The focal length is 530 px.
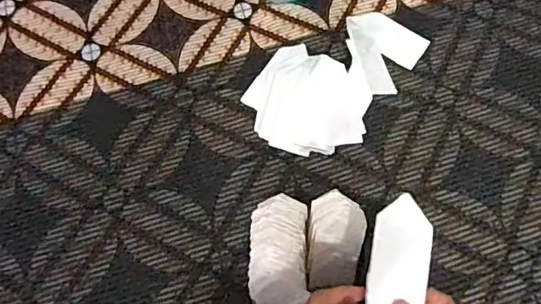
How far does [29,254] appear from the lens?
2.116 ft

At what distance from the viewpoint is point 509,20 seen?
0.69 meters

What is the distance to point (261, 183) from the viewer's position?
64.8cm

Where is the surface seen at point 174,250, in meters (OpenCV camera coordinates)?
(-0.109, 0.111, 0.632)

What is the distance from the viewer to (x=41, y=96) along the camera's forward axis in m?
0.71

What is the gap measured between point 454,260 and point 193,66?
407mm

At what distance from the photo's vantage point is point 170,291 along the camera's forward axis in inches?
24.25

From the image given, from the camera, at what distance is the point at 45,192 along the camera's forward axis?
2.187 feet

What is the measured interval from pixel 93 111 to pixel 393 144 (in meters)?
0.39

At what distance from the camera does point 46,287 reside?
0.63 m

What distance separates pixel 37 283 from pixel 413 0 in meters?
0.59

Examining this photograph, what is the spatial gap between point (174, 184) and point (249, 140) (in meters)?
0.10

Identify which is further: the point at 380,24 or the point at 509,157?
the point at 380,24

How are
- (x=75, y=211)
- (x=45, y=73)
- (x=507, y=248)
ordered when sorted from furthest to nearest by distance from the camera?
(x=45, y=73)
(x=75, y=211)
(x=507, y=248)

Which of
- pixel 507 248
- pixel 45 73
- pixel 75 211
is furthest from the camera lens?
pixel 45 73

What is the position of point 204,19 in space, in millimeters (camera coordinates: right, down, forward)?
(-92, -188, 735)

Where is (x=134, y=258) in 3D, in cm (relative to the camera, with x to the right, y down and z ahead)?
(-15.4, 12.0, 63.5)

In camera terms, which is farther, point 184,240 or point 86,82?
point 86,82

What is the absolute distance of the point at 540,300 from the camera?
0.58 meters

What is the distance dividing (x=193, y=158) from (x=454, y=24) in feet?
1.29

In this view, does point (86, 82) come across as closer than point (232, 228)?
No

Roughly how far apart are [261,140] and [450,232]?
0.25 meters

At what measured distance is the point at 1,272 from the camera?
2.106 feet
